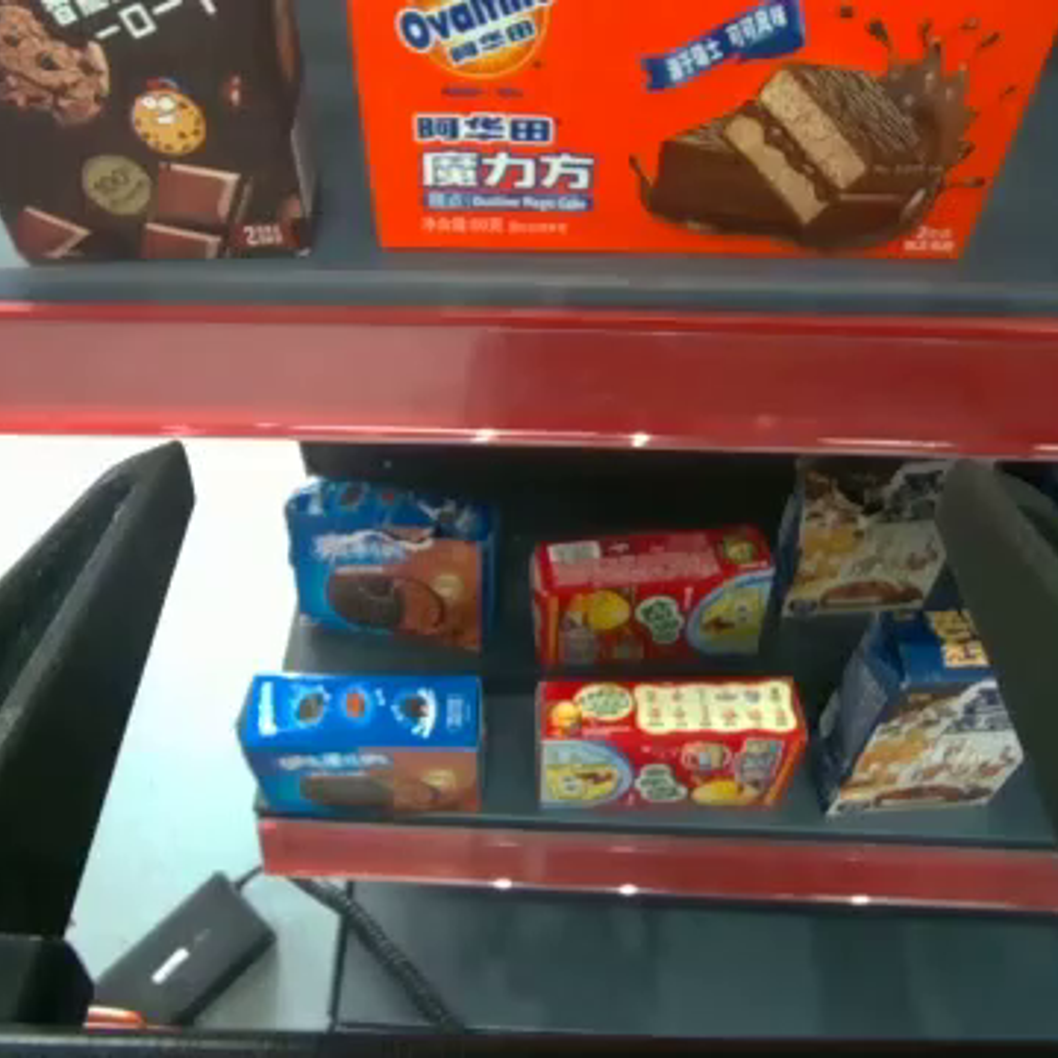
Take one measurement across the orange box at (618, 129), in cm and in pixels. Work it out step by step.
Real size ≈ 16.9 cm
Edges: (365, 129), (1012, 129)
Apparent size = 1012 - 365 = 647 px
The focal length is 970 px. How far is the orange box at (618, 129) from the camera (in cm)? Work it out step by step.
Depth = focal length × real size / apparent size = 970 × 16.9 / 647 = 25.3 cm
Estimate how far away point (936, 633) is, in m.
0.490
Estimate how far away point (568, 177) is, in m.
0.267
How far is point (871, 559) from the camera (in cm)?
64.2
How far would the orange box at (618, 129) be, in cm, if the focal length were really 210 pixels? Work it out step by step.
Depth = focal length × real size / apparent size = 210 × 16.9 / 647 = 5.5 cm
